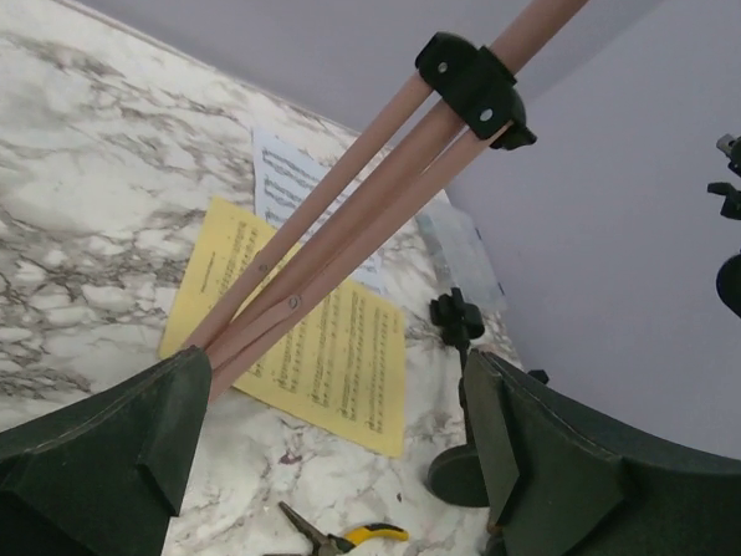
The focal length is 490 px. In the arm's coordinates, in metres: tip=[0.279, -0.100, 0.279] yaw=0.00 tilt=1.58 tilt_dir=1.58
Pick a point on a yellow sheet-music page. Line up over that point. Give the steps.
Yellow sheet-music page: at (333, 372)
Where the gripper would land: (56, 535)
Gap right in the picture ≈ 0.209 m
Gap up in the picture ≈ 0.203 m
Picture right, in the arm's axes = (cos(yaw), sin(yaw)) = (cos(0.00), sin(0.00)) = (1.000, 0.000)
Picture up, in the arm's axes = (-sin(yaw), cos(yaw)) = (0.000, 1.000)
Move = gap right * picture right + gap up * picture up = 0.209 * (1.000, 0.000) + 0.203 * (0.000, 1.000) = (0.209, 0.203) m
Goal = tip + move = (0.279, -0.100) + (0.209, 0.203) = (0.488, 0.103) m
Distance to move = sqrt(0.209^2 + 0.203^2) = 0.291 m
Already lined up (within 0.02 m)? 0.291 >= 0.02, so no
